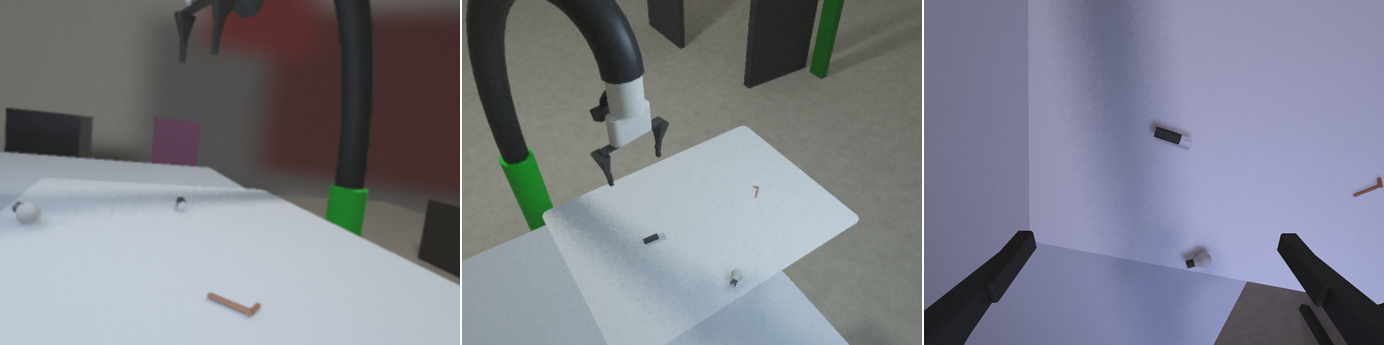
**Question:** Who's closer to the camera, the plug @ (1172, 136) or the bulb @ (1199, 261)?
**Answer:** the plug

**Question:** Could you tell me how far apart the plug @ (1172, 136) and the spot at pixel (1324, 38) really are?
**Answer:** My estimate is 8.0 inches.

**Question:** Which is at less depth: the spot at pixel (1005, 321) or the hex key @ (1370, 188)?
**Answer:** The hex key @ (1370, 188) is closer.

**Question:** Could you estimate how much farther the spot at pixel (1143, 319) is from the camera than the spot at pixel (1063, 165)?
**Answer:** 4.8 inches, approximately.

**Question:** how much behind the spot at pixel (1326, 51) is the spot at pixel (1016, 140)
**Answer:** The gap is 2.2 inches.

